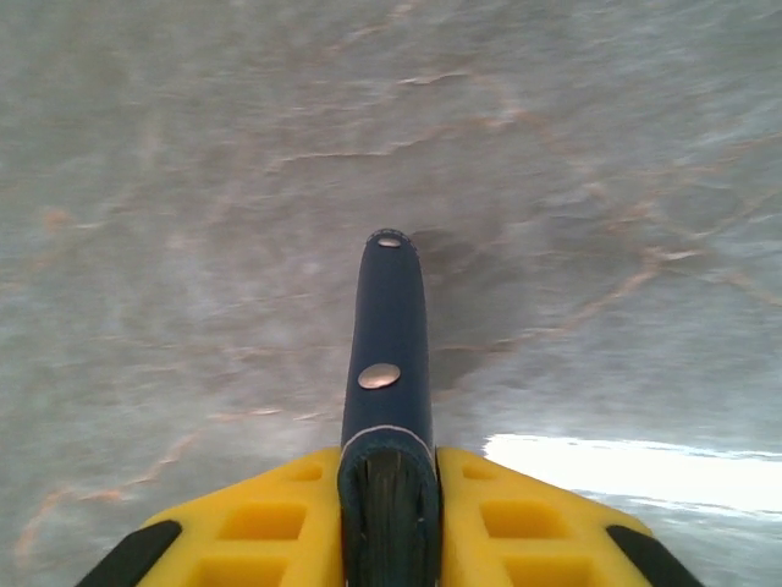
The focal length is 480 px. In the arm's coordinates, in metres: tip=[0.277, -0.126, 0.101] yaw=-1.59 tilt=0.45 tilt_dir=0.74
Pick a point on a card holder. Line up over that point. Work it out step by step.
Card holder: pixel (391, 329)
Spot straight below the gripper: (470, 356)
Offset right in the image ≈ -0.001 m
Offset up in the image ≈ 0.028 m
Image right, in the arm's axes = (cos(yaw), sin(yaw)) = (cos(-1.59), sin(-1.59)) = (-0.019, -1.000)
Image up, in the arm's axes = (-sin(yaw), cos(yaw)) = (1.000, -0.019)
Move = offset right × image right + offset up × image up = -0.001 × (-0.019, -1.000) + 0.028 × (1.000, -0.019) = (0.028, 0.000) m
Goal = tip + move = (0.277, -0.126) + (0.028, 0.000) = (0.305, -0.126) m
Distance to move = √(0.028² + 0.000²) = 0.028 m
Already lined up (within 0.02 m)? 0.028 ≥ 0.02, so no
